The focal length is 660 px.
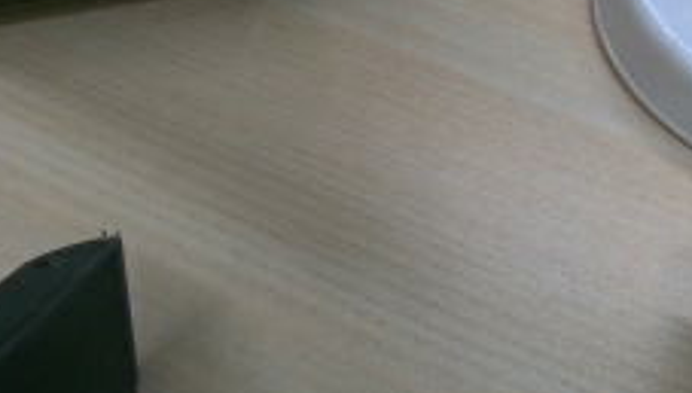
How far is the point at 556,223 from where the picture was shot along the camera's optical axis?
11.2 centimetres

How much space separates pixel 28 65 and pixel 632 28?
115mm

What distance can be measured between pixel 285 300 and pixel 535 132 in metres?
0.06

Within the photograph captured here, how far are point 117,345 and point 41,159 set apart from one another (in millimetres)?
56

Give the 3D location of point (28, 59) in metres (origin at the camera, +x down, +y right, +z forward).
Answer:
(-0.027, -0.062, 0.133)

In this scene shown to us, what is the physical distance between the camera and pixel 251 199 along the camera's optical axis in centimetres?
11.6

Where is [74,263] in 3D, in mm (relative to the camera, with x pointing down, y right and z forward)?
(7, -30, 74)

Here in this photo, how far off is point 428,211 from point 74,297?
6.2cm

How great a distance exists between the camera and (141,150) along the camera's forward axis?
12.2 centimetres

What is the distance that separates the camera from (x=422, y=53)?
0.13 meters

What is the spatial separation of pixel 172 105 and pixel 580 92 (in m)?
0.08

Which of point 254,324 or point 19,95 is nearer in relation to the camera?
point 254,324

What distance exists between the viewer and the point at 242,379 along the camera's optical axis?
3.96 inches

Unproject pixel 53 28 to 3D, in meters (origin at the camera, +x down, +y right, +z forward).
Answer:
(-0.034, -0.059, 0.137)

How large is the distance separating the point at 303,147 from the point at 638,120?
6.3cm

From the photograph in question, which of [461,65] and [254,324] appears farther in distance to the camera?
[461,65]

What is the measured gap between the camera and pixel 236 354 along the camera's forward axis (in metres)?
0.10

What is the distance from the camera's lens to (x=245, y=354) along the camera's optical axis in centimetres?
10.2

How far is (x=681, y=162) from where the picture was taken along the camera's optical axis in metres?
0.12

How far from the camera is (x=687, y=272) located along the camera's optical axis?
0.349 feet

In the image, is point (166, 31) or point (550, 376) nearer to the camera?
point (550, 376)
